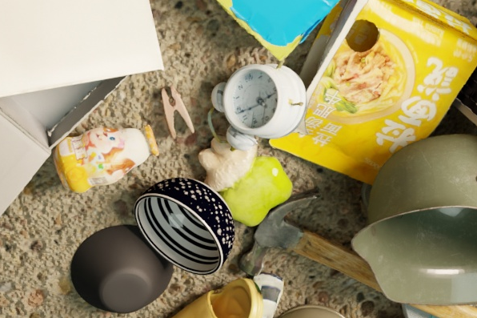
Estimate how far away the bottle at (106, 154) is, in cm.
79.7
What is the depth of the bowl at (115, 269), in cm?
87.3
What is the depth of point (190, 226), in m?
0.804
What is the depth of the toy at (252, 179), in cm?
85.4
